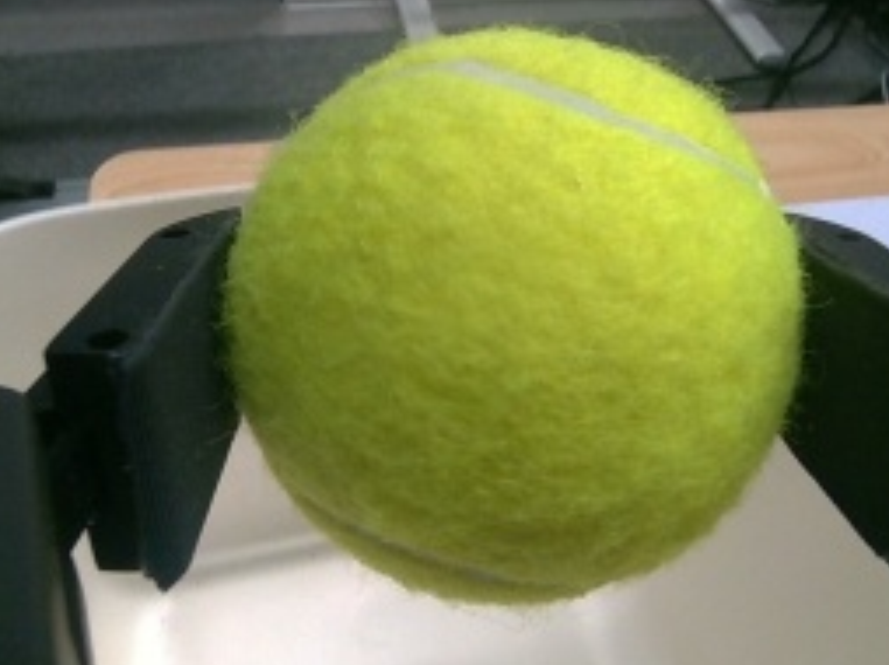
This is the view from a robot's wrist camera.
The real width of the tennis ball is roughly 68 mm.
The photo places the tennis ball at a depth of 76 mm.
